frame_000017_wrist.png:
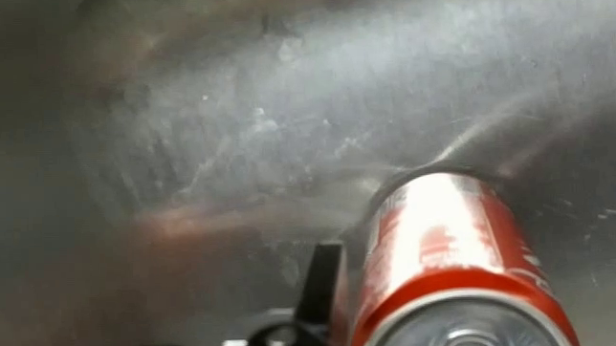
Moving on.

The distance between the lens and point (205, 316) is 28.1cm.
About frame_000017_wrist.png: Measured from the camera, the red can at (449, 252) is 17.3cm away.
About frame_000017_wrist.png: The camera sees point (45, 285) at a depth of 21.2cm.
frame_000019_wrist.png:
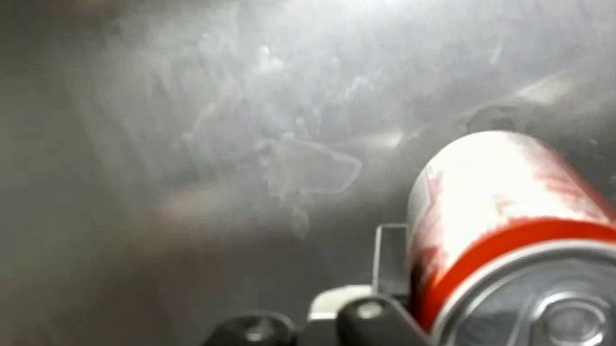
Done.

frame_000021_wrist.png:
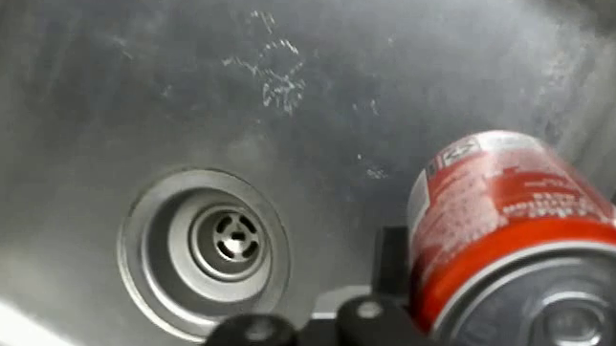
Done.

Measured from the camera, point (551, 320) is 12.8cm away.
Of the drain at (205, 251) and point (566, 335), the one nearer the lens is point (566, 335).
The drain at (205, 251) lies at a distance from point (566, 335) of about 35.4cm.
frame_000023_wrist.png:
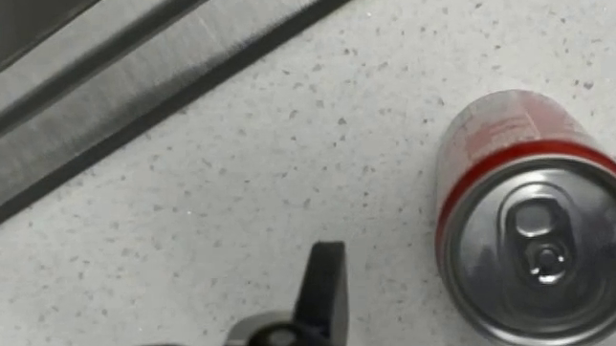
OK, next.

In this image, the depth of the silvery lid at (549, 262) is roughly 17.8cm.
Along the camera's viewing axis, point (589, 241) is 17.6cm out.
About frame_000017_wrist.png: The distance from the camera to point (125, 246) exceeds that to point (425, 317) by 11.1cm.
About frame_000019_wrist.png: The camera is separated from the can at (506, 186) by 16.1cm.
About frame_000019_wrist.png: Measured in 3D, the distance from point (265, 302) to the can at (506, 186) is 12.8cm.
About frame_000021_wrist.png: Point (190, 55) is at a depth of 44.5cm.
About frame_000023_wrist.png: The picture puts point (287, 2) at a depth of 27.8cm.
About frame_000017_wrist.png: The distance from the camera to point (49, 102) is 24.1cm.
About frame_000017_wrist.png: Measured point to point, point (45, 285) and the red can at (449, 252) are 11.7cm apart.
